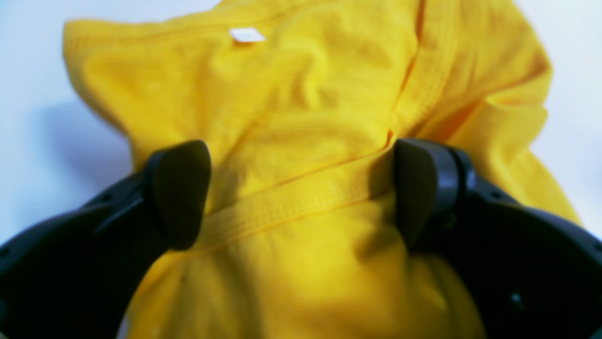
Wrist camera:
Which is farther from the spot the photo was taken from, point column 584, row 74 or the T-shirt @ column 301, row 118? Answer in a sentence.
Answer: It's point column 584, row 74.
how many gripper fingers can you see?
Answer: Two fingers
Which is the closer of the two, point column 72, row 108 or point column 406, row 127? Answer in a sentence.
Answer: Point column 406, row 127 is nearer the lens.
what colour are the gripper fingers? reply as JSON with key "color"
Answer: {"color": "black"}
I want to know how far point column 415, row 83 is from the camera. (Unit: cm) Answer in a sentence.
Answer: The camera is 11.3 cm from point column 415, row 83.
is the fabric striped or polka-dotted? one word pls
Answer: Neither
